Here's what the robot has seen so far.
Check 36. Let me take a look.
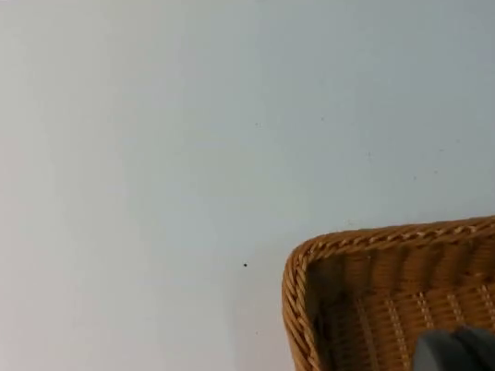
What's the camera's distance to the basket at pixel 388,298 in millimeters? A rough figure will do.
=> Approximately 410 mm.
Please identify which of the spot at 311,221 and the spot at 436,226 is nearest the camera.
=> the spot at 436,226
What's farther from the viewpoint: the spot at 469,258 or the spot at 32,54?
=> My answer is the spot at 32,54.
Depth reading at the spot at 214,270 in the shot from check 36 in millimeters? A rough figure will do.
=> Roughly 417 mm.
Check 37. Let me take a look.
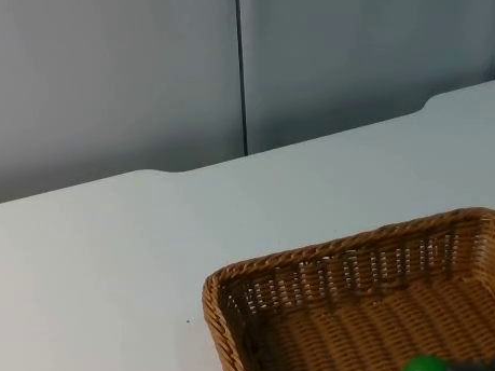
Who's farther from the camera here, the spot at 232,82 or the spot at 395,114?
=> The spot at 395,114 is the farther one.
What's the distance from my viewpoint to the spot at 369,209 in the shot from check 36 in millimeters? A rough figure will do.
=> 455 mm from the camera.
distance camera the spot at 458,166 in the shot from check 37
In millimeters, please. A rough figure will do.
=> It's 795 mm away.
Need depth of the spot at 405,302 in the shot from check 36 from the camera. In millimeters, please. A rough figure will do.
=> About 410 mm.
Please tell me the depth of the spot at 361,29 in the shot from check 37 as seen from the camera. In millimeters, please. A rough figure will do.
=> I'd say 848 mm.
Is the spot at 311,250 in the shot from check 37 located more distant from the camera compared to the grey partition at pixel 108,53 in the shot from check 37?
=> no
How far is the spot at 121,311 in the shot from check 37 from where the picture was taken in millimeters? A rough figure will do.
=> 624 mm or so.
